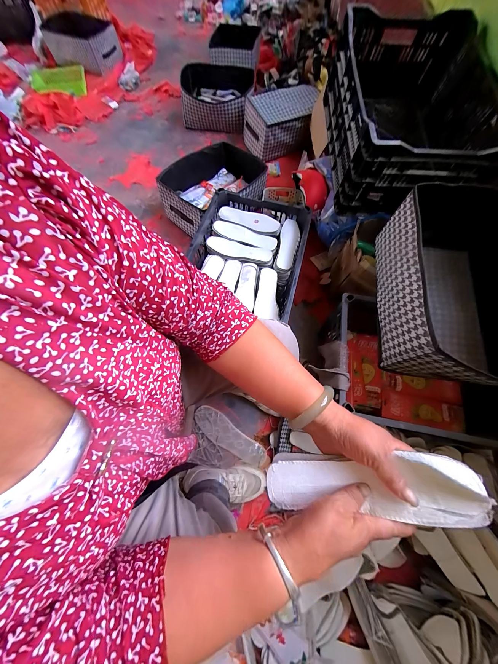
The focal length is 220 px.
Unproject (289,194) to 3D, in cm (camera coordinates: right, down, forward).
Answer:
(19.6, -66.4, 108.1)

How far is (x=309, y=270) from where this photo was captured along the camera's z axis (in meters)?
1.003

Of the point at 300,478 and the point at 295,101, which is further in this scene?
the point at 295,101

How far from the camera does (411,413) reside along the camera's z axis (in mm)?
707

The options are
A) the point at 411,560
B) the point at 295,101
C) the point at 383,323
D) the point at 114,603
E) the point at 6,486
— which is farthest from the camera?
the point at 295,101

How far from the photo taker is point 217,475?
0.615 metres

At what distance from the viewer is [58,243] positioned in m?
0.150

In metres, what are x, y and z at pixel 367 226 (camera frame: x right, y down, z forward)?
(0.405, -0.362, 0.765)

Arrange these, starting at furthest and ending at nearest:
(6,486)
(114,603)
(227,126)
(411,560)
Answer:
(227,126)
(411,560)
(114,603)
(6,486)

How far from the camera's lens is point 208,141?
1.511 meters

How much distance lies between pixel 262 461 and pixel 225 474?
12.8 cm

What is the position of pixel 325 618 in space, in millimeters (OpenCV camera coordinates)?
(193, 723, 564)

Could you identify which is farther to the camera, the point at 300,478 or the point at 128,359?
the point at 300,478

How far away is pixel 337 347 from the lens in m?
0.592

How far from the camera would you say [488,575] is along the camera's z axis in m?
0.524

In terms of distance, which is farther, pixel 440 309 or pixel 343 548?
pixel 440 309

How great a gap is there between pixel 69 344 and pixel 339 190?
827 mm

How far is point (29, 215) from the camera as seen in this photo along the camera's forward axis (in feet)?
0.449

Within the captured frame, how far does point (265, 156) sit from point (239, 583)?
5.729 ft

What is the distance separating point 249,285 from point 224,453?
55.4 cm

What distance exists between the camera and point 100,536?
20.5cm

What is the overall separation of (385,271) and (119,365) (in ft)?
2.085

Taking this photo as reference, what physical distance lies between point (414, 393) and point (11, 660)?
90.5 centimetres
